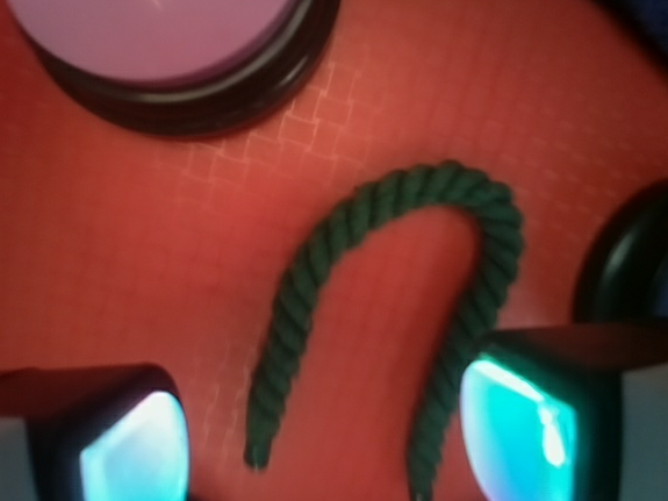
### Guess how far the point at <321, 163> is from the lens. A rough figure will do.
Estimated at 11 centimetres.

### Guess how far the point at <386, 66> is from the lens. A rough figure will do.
Estimated at 11 centimetres.

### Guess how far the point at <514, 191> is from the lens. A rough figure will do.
Estimated at 12 centimetres.

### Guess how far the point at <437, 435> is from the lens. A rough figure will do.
Estimated at 13 centimetres.

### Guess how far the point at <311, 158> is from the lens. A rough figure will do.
Estimated at 11 centimetres.

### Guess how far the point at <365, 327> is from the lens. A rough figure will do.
Estimated at 13 centimetres.

